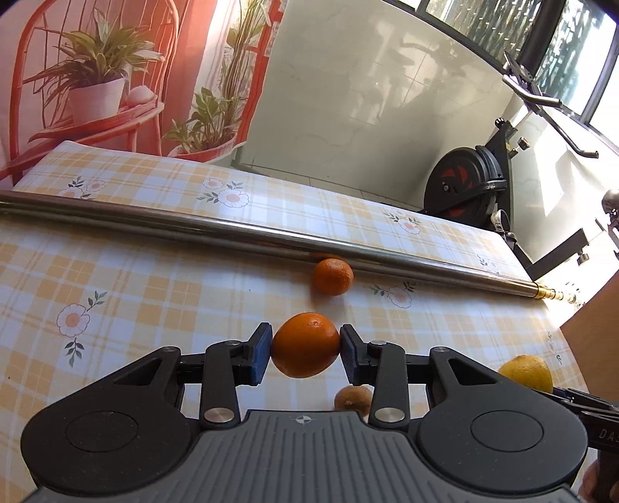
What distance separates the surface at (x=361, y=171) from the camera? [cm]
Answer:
144.0 centimetres.
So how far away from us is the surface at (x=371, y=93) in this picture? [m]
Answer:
1.145 metres.
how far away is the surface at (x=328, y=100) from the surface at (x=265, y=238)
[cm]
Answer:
113.3 centimetres.
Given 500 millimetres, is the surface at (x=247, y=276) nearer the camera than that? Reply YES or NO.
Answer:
YES.
